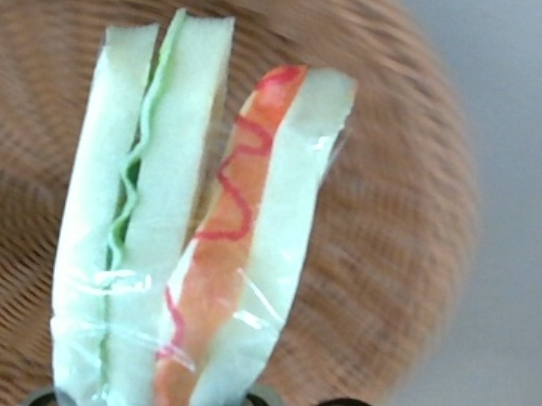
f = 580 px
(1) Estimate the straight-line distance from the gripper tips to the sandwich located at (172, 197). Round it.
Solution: About 8 cm.
